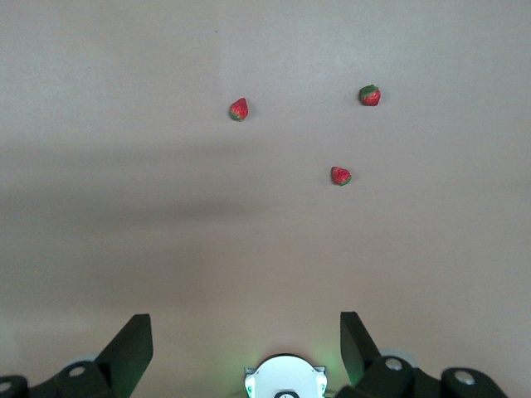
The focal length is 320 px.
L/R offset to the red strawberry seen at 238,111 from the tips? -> 3.5 centimeters to the left
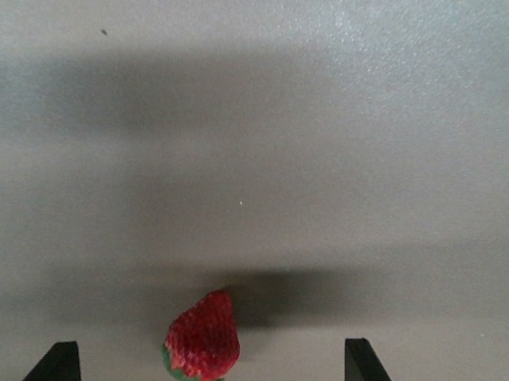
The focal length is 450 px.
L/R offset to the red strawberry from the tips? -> 0.5 centimeters to the left
